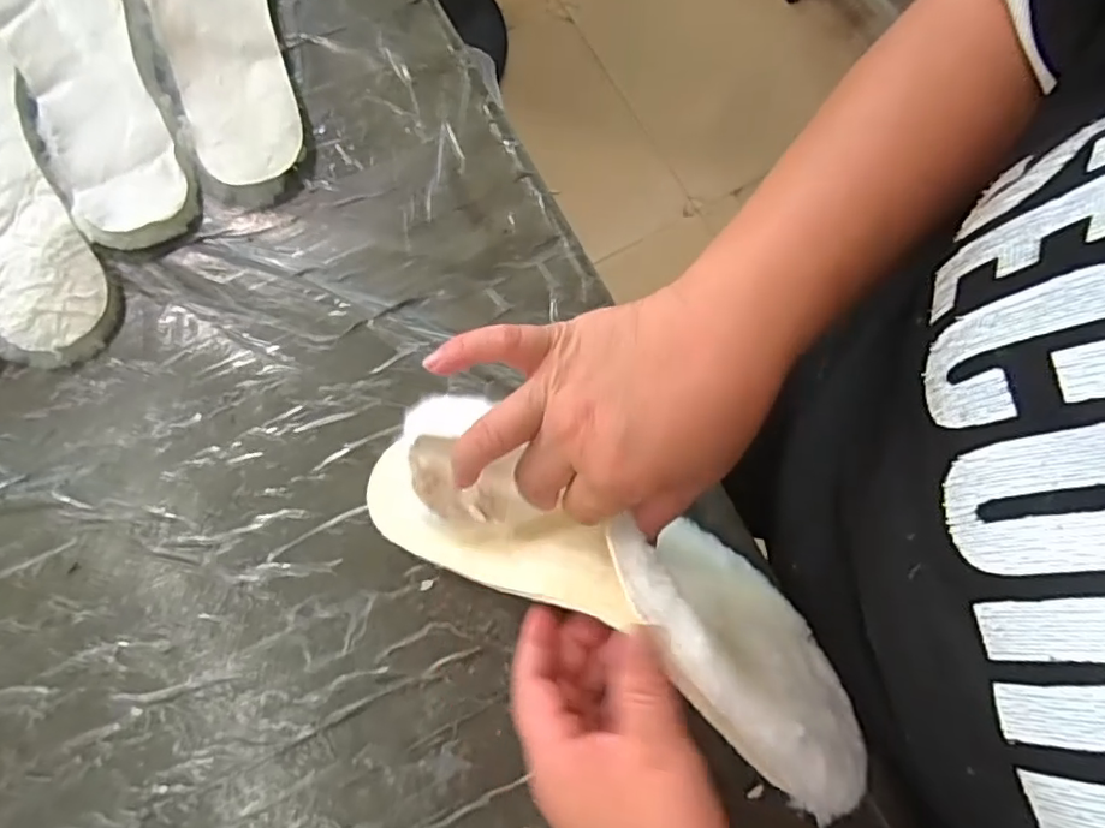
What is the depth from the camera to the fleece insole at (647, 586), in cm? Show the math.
Edge pixels: (379, 455), (865, 780)
True size across the view: about 28.8 cm
Size in pixels = sqrt((865 - 379)^2 + (780 - 455)^2) = 585 px
Focal length: about 700 px
Distance = focal length * true size / size in pixels = 700 * 28.8 / 585 = 34.5 cm
